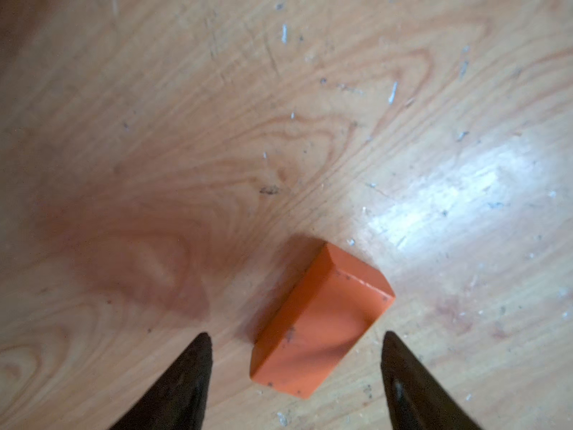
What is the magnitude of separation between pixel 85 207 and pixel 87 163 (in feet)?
0.050

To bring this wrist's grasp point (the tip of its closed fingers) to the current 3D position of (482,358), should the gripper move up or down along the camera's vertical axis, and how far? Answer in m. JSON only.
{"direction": "down", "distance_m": 0.021}

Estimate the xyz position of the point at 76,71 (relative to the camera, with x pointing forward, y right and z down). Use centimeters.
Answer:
(7.1, -6.0, -3.9)

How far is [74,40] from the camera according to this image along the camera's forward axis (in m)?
0.068

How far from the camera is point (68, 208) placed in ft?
0.285

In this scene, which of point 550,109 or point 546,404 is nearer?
point 550,109

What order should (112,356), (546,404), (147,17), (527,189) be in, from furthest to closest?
(546,404) > (112,356) > (527,189) > (147,17)

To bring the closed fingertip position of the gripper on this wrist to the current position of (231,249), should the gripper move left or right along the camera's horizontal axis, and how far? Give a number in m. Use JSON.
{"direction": "left", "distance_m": 0.025}

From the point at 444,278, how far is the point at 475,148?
0.052m

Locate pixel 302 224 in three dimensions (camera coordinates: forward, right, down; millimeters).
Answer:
(91, 6, 3)

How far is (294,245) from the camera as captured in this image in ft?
0.309

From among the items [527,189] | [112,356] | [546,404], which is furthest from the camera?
[546,404]

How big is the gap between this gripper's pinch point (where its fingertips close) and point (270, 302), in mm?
19

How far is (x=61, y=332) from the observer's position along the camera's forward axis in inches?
4.25

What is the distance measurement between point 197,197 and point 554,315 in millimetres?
171

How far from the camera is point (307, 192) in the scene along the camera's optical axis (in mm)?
86

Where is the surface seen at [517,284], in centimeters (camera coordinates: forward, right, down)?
(10.4, 10.3, 2.9)

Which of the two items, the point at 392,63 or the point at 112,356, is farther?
the point at 112,356

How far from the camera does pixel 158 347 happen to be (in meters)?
0.113

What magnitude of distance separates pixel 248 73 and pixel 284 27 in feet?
0.051

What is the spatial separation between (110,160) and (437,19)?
0.356 feet

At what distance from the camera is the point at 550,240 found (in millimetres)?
95

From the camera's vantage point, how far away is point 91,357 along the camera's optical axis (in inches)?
4.48

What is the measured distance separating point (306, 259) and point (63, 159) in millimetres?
88

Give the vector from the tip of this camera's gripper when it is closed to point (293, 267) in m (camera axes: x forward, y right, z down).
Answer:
(0.002, -0.001, -0.028)

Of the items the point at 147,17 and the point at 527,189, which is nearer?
the point at 147,17

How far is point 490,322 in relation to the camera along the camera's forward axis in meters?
0.112
